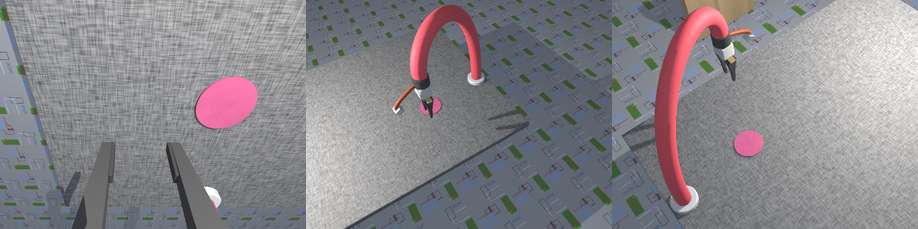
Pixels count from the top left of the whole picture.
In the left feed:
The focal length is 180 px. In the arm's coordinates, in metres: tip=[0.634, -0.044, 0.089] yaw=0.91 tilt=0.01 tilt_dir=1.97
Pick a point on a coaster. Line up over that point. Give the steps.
Coaster: at (226, 102)
Spot straight below the gripper: (133, 65)
Error right in the image ≈ 0.160 m
Error up in the image ≈ -0.063 m
Image right, in the arm's axes = (cos(yaw), sin(yaw)) = (cos(0.91), sin(0.91)) = (0.614, 0.790)
Image up, in the arm's axes = (-sin(yaw), cos(yaw)) = (-0.790, 0.614)
Move = error right × image right + error up × image up = 0.160 × (0.614, 0.790) + (-0.063) × (-0.790, 0.614) = (0.148, 0.088) m
Goal = tip + move = (0.634, -0.044) + (0.148, 0.088) = (0.782, 0.044) m
Length of the move = √(0.148² + 0.088²) = 0.172 m
Already lined up (within 0.02 m)? 0.172 ≥ 0.02, so no
